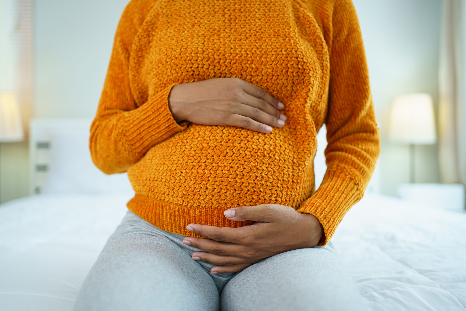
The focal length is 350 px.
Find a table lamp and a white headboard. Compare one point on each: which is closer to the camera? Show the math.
Table lamp: pixel (412, 123), depth: about 184.1 cm
White headboard: pixel (80, 171), depth: about 157.5 cm
Depths: 157.5 < 184.1
Closer: white headboard
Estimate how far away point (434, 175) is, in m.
2.085
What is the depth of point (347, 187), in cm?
59.3
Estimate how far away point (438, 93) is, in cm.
205.7
